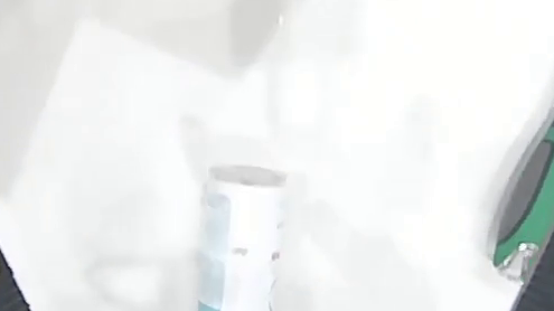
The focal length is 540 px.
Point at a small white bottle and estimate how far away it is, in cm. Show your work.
Location: (242, 201)
Edge pixels: (198, 261), (276, 267)
Apparent size = sqrt((276 - 198)^2 + (267 - 261)^2) = 78 px
Real size: about 4.0 cm
Depth = focal length * real size / apparent size = 540 * 4.0 / 78 = 27.7 cm
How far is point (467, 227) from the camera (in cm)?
28.5
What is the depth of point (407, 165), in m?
0.283
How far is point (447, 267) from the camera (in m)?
0.289
